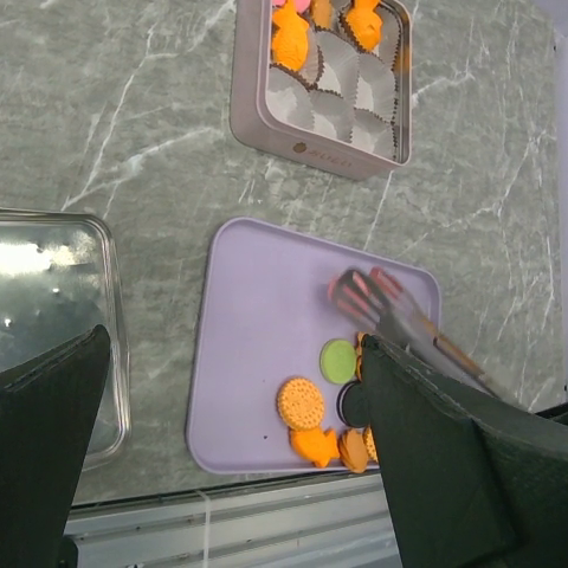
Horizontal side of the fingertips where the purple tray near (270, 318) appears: right
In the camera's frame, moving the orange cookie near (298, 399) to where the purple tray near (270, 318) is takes 1.0 in left, 2.9 in up and 0.3 in forward.
